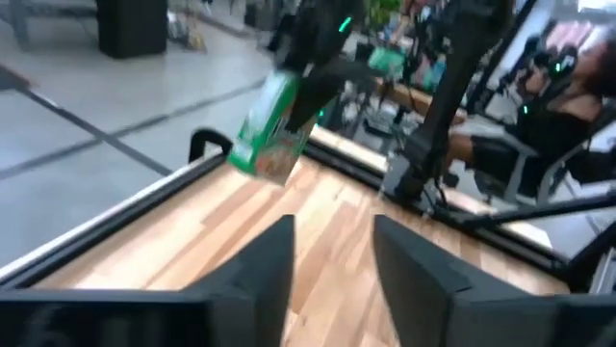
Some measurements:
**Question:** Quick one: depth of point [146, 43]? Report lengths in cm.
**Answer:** 305.8

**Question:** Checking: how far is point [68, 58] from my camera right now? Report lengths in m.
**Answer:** 2.675

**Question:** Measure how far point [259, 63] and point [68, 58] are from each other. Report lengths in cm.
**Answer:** 203.0

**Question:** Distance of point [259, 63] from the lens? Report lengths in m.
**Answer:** 4.039

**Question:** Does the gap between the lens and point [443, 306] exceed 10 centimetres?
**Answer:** No.

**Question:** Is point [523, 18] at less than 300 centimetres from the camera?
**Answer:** Yes.

